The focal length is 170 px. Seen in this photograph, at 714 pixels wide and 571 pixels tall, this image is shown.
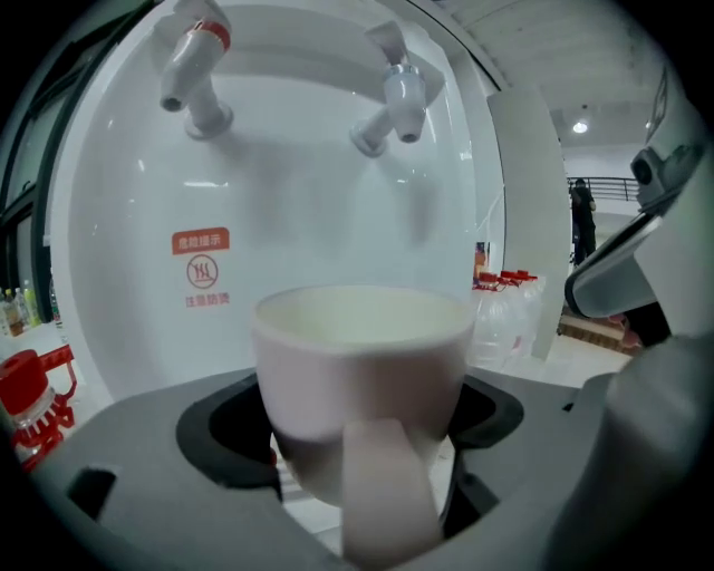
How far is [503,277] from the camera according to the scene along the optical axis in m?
0.630

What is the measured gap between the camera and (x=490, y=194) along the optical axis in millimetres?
895

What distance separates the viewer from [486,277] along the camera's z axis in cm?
50.3

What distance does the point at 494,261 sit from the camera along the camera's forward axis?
0.869 metres

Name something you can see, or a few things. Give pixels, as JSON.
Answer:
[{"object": "person", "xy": [582, 224]}, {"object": "white tap", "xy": [393, 102]}, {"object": "red tap", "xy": [192, 68]}, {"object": "white water dispenser", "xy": [291, 213]}, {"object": "cup", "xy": [363, 369]}]

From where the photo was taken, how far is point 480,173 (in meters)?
0.915

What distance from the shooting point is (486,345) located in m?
0.438

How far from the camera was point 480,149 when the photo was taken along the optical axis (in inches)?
33.89
